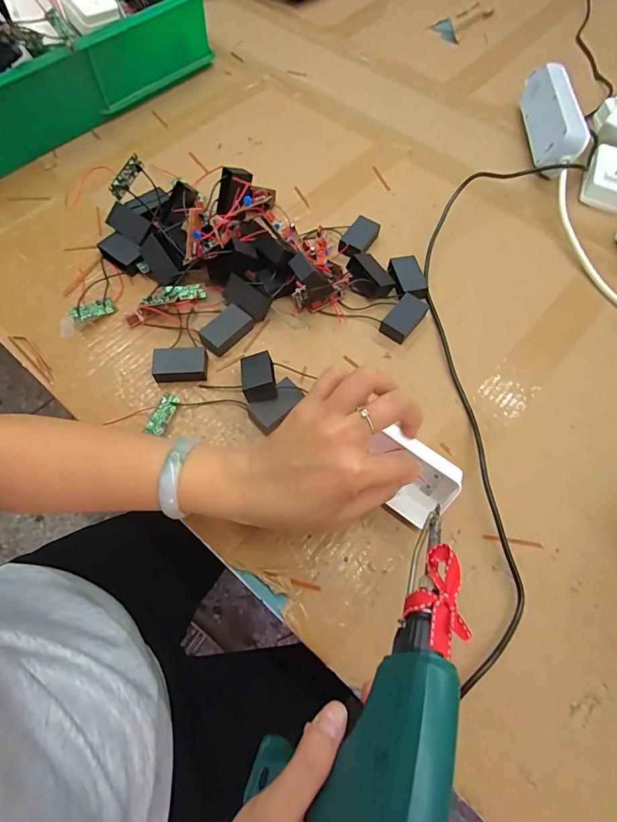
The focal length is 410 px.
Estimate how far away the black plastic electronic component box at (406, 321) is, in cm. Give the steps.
Edge pixels: (419, 298), (387, 337)
True size: about 5.3 cm
Apparent size = sqrt((419 - 387)^2 + (337 - 298)^2) = 50 px
Depth = focal length * true size / apparent size = 410 * 5.3 / 50 = 43.5 cm
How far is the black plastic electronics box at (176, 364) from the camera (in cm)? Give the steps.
Edge pixels: (151, 367), (207, 364)
True size: about 5.4 cm
Apparent size = sqrt((207 - 151)^2 + (367 - 364)^2) = 56 px
Depth = focal length * true size / apparent size = 410 * 5.4 / 56 = 39.5 cm
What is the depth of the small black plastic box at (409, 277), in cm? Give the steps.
Edge pixels: (402, 256), (421, 298)
True size: about 5.1 cm
Apparent size = sqrt((421 - 402)^2 + (298 - 256)^2) = 46 px
Depth = focal length * true size / apparent size = 410 * 5.1 / 46 = 45.5 cm
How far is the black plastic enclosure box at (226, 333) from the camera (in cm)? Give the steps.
Edge pixels: (205, 348), (245, 313)
True size: about 5.4 cm
Apparent size = sqrt((245 - 205)^2 + (348 - 313)^2) = 53 px
Depth = focal length * true size / apparent size = 410 * 5.4 / 53 = 41.8 cm
